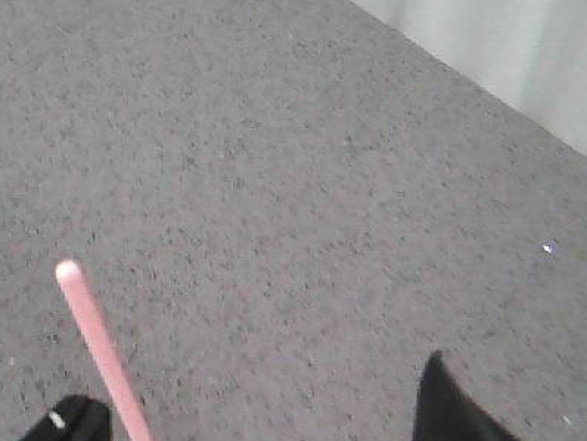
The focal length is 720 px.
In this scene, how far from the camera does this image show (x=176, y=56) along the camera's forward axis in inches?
24.19

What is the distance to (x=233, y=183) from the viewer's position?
0.523m

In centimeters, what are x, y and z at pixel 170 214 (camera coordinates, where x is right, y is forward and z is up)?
(-8.5, 49.7, 0.4)

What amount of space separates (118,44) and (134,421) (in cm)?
45.2

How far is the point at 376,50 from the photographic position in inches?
25.57

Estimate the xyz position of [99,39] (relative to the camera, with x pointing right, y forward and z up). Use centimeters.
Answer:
(-16.7, 62.1, 15.6)

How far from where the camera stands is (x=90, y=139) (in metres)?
0.538

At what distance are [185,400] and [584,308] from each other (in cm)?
26.4

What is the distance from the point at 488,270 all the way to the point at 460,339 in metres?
0.063

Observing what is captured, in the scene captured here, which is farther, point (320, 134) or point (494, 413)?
point (320, 134)

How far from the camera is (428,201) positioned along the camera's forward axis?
0.533 m

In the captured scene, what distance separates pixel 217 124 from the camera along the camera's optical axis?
563mm

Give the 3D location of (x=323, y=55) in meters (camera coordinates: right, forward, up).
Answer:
(0.026, 0.637, 0.142)

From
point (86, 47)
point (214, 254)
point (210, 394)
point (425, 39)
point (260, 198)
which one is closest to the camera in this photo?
point (210, 394)

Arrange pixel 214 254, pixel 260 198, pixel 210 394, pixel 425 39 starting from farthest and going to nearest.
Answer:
pixel 425 39
pixel 260 198
pixel 214 254
pixel 210 394

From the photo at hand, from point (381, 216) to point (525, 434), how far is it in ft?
0.569

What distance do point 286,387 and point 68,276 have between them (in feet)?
0.806

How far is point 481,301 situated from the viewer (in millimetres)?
477

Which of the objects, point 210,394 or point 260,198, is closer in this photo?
point 210,394

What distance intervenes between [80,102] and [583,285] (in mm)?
388

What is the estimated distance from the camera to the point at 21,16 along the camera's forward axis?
0.629 metres

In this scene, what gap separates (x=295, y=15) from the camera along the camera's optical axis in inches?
26.54
